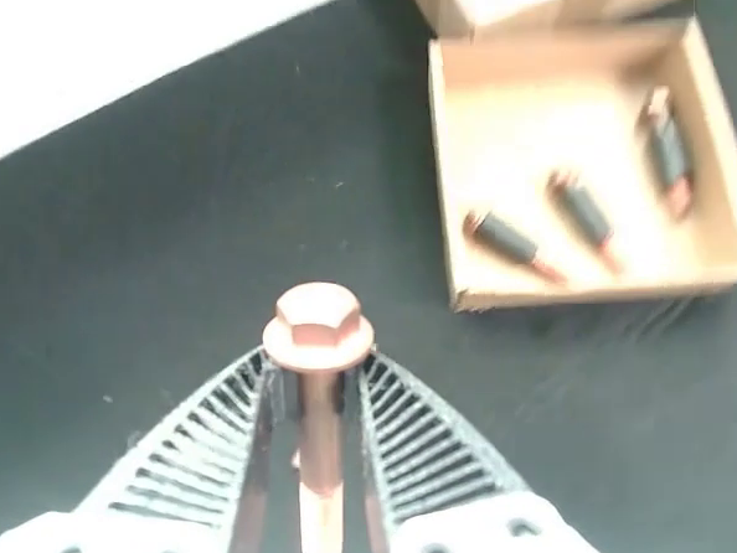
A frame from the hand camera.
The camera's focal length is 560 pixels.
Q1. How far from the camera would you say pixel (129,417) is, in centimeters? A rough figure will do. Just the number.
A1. 29

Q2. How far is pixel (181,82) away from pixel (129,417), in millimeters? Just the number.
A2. 208

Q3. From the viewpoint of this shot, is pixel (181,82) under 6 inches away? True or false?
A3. false

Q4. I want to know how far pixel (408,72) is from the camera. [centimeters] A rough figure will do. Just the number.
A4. 37

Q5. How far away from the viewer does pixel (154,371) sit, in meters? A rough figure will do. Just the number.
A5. 0.30

